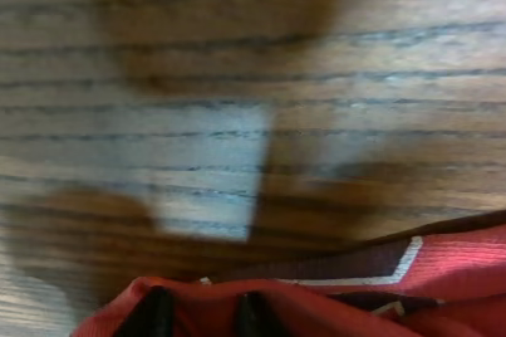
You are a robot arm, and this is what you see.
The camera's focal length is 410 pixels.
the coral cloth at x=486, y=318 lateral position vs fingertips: 2.3 inches to the right
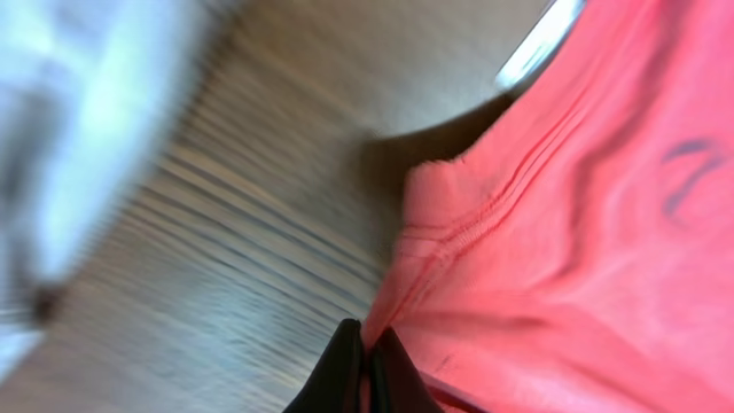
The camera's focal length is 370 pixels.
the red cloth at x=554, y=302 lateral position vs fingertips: 2.9 inches to the right
